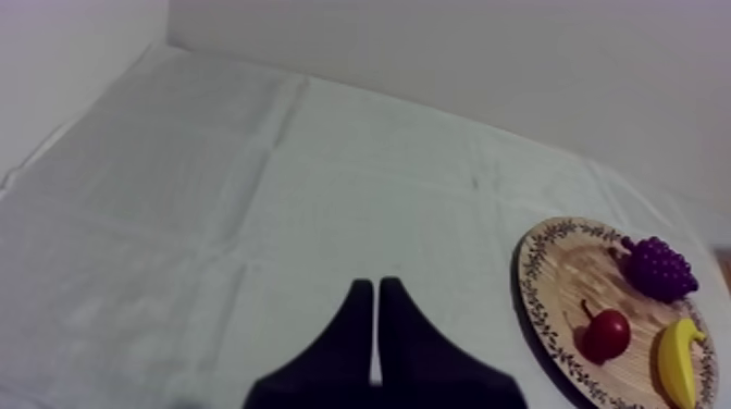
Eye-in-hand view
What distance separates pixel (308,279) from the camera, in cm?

Pixel (308,279) sits about 35.6 cm away.

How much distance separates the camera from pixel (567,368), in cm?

Pixel (567,368) sits about 33.3 cm away.

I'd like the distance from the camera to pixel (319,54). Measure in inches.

Estimated at 25.1 in.

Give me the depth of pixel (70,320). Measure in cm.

25.3 cm, roughly.

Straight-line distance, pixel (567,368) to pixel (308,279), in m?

Looks like 0.250 m.

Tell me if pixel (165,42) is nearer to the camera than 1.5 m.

Yep.

